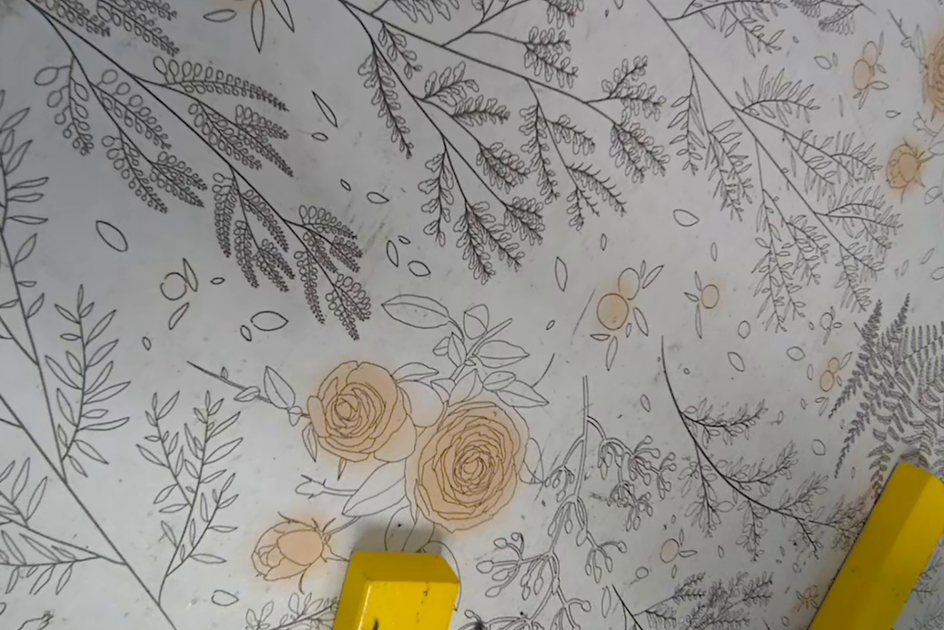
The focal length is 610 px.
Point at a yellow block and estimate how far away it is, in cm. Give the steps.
Pixel: (912, 513)
Edges: (849, 555), (912, 589)
Size in the image = √((912 - 849)² + (589 - 555)²) = 72 px
True size ≈ 3.1 cm
Distance from the camera = focal length × true size / size in the image = 610 × 3.1 / 72 = 26.3 cm
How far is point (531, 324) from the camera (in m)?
0.19
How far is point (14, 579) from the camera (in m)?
0.14
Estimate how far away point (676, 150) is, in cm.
19.7
